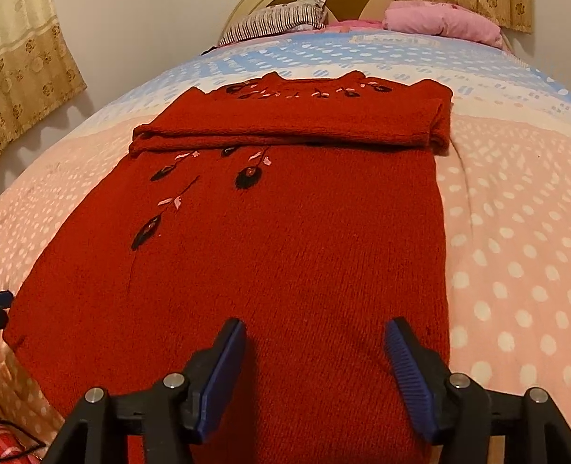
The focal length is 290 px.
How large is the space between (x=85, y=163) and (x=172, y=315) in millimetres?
441

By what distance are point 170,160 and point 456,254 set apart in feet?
0.893

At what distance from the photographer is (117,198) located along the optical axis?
0.253 metres

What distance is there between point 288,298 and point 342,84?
371 millimetres

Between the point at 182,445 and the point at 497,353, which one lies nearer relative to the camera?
the point at 182,445

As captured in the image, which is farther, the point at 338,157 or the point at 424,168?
the point at 338,157

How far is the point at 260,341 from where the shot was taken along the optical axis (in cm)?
12.2

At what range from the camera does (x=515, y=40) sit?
1026mm

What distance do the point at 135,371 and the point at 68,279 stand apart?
0.402 ft

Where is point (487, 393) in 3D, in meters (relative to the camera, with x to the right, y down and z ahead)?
(0.056, 0.045, 0.057)

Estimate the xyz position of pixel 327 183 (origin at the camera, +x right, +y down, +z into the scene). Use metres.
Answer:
(0.028, -0.033, 0.197)

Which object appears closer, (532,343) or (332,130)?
(532,343)

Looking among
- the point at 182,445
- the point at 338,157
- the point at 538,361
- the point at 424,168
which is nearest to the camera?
the point at 182,445

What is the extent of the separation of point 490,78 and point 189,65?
43.71 inches

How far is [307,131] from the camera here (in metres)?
0.245

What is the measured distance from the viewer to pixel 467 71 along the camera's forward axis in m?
0.433

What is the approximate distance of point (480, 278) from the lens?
0.391 ft

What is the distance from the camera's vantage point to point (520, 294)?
0.107 metres

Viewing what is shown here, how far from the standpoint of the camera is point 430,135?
8.44 inches

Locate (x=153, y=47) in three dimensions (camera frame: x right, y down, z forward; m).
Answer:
(-1.079, -1.463, 1.786)

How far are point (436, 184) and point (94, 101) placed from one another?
210.6 cm

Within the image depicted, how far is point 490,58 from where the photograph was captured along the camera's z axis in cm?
57.4

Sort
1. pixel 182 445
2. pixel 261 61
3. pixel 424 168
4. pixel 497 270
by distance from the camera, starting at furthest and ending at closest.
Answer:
1. pixel 261 61
2. pixel 424 168
3. pixel 497 270
4. pixel 182 445
